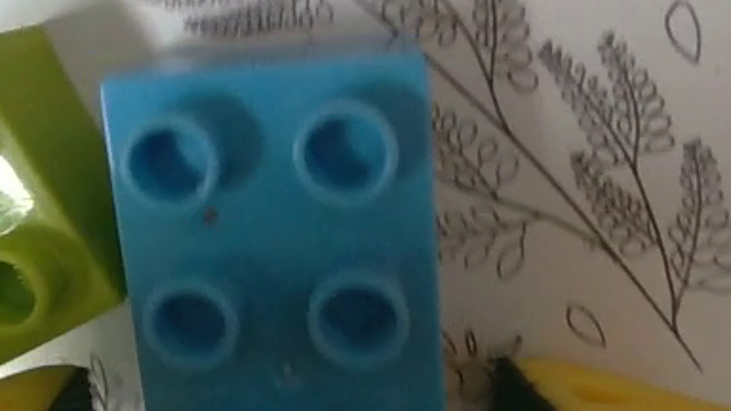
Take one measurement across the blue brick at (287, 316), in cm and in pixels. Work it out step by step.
Actual size ≈ 2.9 cm
Opposite edges: (138, 327), (436, 306)
Apparent size = sqrt((436 - 138)^2 + (327 - 306)^2) = 299 px
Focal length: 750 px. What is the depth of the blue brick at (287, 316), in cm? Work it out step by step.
Distance = focal length * actual size / apparent size = 750 * 2.9 / 299 = 7.3 cm
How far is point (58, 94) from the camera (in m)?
0.087
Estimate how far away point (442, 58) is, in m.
0.086
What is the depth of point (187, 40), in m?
0.089
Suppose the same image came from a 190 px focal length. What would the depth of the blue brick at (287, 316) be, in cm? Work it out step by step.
Distance = focal length * actual size / apparent size = 190 * 2.9 / 299 = 1.8 cm
